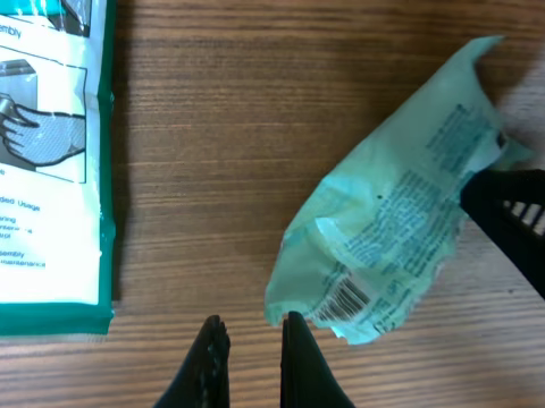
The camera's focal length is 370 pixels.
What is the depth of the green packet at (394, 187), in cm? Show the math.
Real span: about 5.5 cm
Endpoints: (349, 154), (457, 233)
Span in pixels = sqrt((457 - 349)^2 + (233 - 154)^2) = 134 px
Depth = focal length * real span / span in pixels = 370 * 5.5 / 134 = 15.2 cm
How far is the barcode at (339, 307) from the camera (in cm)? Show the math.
Real span: about 1.8 cm
Endpoints: (327, 320), (358, 289)
Span in pixels = sqrt((358 - 327)^2 + (320 - 289)^2) = 44 px
Depth = focal length * real span / span in pixels = 370 * 1.8 / 44 = 15.1 cm
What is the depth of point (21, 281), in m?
0.147
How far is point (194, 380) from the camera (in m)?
0.065
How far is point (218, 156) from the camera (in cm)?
15.1
